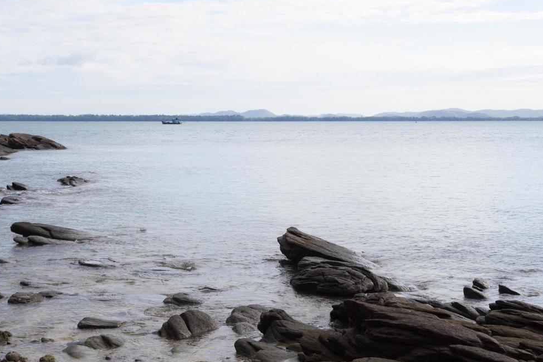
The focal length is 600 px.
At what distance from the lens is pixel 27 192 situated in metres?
50.9

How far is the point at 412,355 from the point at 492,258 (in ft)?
54.3

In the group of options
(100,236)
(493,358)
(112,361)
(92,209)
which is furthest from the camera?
(92,209)

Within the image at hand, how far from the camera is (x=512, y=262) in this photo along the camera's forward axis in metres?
28.0

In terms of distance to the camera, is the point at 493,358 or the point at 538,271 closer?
the point at 493,358

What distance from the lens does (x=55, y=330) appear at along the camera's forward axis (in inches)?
693

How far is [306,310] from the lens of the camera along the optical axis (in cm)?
2045

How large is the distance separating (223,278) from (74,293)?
583 cm

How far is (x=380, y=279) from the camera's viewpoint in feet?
73.9

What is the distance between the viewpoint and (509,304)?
57.3ft

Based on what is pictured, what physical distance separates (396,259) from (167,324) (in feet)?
45.4

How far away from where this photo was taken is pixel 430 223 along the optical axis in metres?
37.7

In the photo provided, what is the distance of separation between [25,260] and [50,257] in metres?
1.19

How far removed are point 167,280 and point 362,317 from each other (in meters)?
10.7

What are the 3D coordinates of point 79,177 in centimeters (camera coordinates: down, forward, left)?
(-31, 6160, 1980)

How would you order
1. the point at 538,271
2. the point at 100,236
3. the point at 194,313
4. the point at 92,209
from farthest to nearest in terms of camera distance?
the point at 92,209 → the point at 100,236 → the point at 538,271 → the point at 194,313

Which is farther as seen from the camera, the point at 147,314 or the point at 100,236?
the point at 100,236

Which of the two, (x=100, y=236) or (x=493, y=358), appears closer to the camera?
(x=493, y=358)

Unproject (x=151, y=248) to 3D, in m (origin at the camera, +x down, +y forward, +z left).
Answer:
(3.39, 30.06, 6.00)

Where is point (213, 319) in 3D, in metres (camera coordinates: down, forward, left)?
(4.32, 18.87, 1.81)

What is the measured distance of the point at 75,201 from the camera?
47.0m

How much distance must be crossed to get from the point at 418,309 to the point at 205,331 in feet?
20.6

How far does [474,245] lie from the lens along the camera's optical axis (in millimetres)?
31573
